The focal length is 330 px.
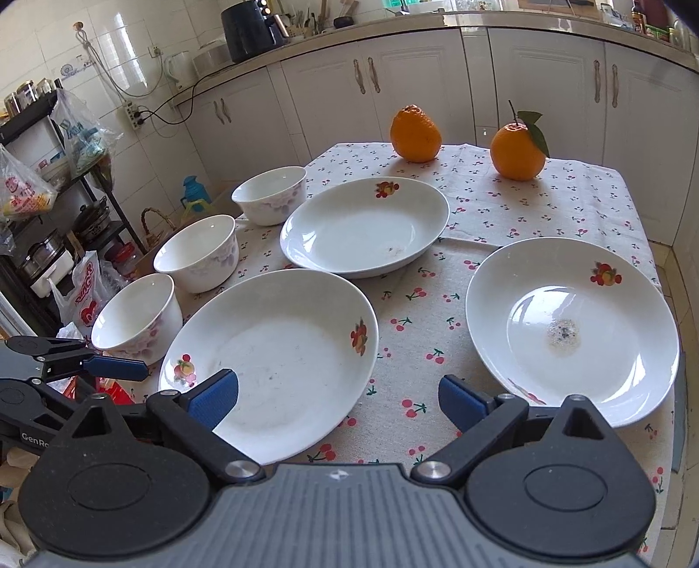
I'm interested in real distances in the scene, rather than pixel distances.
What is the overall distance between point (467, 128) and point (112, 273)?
1418mm

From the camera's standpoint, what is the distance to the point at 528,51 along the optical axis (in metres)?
0.64

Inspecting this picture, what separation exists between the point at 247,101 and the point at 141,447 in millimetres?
1661

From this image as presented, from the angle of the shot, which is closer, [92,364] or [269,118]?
[92,364]

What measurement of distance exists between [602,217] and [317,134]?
4.120 ft

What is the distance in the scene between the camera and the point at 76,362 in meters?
0.19

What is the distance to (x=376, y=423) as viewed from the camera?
207 millimetres

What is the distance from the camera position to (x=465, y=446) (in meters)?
0.06

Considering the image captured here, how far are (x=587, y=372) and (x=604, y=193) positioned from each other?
329 mm

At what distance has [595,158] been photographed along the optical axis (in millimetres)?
751

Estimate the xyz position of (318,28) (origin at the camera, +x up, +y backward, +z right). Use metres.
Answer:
(1.424, -1.257, -0.109)

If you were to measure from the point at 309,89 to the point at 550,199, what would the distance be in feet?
3.79

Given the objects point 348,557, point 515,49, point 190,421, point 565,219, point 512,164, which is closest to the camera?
point 348,557

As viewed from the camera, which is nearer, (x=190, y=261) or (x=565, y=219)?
(x=565, y=219)

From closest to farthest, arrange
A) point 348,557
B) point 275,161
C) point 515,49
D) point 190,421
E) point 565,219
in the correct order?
point 348,557, point 190,421, point 565,219, point 515,49, point 275,161

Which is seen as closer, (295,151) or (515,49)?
(515,49)

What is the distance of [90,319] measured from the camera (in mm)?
1000

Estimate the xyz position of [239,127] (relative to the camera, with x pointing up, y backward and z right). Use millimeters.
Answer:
(903, -1475, -522)

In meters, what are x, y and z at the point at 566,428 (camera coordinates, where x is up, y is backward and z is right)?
(-0.035, -0.067, 0.061)

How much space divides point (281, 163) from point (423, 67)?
0.88 meters

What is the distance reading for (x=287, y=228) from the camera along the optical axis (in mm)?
361

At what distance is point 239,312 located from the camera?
11.70 inches

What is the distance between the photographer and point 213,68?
1.31m
